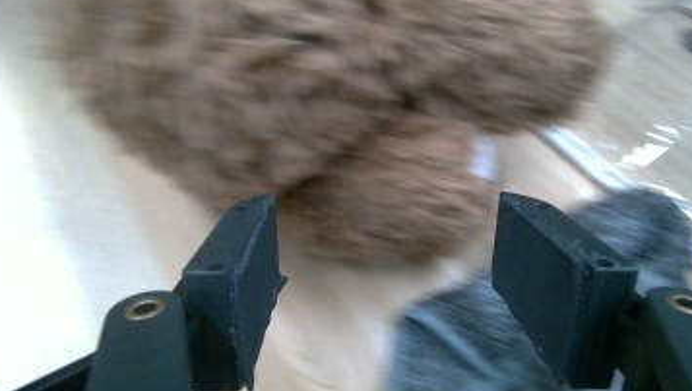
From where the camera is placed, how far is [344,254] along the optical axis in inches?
7.42

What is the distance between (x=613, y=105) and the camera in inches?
11.04

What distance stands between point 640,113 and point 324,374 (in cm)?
26.8

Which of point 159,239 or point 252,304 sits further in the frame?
point 159,239

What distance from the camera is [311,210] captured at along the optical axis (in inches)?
7.23

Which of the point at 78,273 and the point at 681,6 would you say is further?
the point at 681,6

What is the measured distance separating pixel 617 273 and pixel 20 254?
211 millimetres

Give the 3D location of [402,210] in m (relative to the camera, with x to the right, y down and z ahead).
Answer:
(0.024, 0.006, 0.176)

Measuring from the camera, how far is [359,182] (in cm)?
17.8

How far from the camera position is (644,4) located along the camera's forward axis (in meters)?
0.367

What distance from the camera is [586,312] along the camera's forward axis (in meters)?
0.070

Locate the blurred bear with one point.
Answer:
(328, 86)

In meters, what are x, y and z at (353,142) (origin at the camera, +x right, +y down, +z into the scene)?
(0.003, -0.022, 0.172)

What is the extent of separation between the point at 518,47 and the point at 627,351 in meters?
0.140

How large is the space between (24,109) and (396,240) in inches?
7.99

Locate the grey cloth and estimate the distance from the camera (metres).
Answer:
[464, 368], 0.165 metres

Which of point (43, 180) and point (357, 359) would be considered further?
point (43, 180)

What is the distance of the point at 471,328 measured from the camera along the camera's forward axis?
171 mm

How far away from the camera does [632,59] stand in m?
0.315
